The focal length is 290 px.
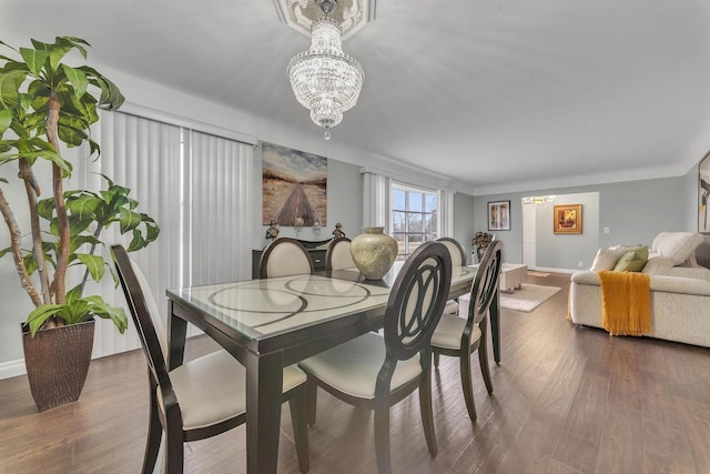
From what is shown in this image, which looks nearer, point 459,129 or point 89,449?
point 89,449

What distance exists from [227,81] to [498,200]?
23.8 ft

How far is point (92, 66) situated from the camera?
2244mm

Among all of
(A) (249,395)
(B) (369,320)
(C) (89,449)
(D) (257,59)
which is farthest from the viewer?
(D) (257,59)

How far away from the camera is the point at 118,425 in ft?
5.08

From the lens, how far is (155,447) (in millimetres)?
1124

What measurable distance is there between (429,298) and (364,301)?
0.28 m

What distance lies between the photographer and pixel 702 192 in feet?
12.7

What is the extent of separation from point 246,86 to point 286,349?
2506 mm

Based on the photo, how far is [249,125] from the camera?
10.6ft

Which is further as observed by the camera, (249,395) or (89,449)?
(89,449)

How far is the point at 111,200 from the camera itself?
1.86 meters

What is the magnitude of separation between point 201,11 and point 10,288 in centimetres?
228

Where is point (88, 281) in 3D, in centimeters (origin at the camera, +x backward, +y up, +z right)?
(-232, -35, -211)

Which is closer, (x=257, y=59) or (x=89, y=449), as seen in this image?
(x=89, y=449)

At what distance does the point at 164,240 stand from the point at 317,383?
2.20 metres

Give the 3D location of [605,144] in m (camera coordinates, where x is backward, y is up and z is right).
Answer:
(-4.32, 1.36, 3.69)

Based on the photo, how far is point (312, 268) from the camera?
222 cm

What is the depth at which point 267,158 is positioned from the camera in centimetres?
345

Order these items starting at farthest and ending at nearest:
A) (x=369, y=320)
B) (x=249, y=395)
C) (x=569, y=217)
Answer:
(x=569, y=217)
(x=369, y=320)
(x=249, y=395)

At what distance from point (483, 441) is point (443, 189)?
5940 mm

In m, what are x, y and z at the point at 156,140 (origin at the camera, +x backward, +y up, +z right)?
(-2.61, 0.86, -1.77)

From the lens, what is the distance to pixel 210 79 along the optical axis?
8.14ft
